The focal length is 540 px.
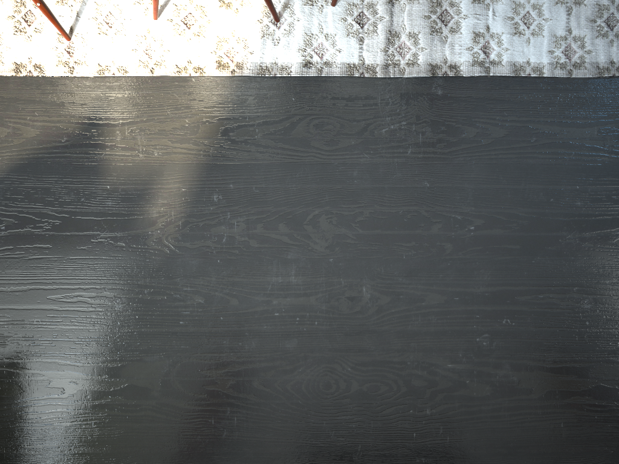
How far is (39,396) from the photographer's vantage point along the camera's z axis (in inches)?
67.4

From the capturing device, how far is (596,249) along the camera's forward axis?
1712mm

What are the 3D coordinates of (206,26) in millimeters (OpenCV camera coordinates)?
(-329, -654, 1709)

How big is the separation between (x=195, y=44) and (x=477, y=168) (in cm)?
98

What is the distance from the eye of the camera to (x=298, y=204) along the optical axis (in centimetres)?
171

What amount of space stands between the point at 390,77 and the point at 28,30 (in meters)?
1.16

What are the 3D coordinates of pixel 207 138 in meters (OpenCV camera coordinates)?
(-0.33, -0.30, 1.71)

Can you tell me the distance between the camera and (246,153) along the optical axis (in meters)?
1.71

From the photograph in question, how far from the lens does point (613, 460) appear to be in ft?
5.62

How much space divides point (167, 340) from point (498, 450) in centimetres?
111

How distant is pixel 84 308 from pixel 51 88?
71 cm

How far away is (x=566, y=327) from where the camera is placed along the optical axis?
5.62 ft

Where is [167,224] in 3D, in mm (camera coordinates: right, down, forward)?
(-453, -24, 1713)

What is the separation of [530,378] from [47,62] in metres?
1.84

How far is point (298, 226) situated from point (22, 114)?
37.5 inches

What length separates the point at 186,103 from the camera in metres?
1.71

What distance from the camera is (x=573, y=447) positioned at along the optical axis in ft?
5.62

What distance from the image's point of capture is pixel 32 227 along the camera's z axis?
5.62 ft
